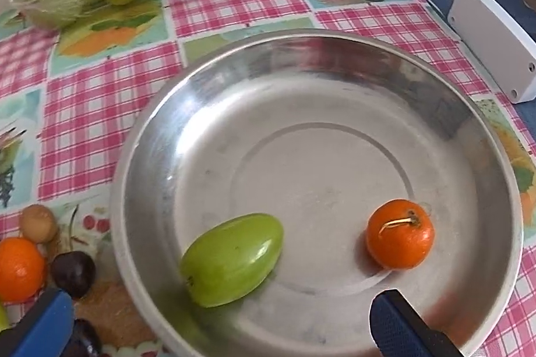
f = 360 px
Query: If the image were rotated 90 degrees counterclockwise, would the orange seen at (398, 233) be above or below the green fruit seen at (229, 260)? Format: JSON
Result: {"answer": "above"}
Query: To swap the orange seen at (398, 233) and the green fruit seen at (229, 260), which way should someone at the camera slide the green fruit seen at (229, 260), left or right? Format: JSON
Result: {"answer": "right"}
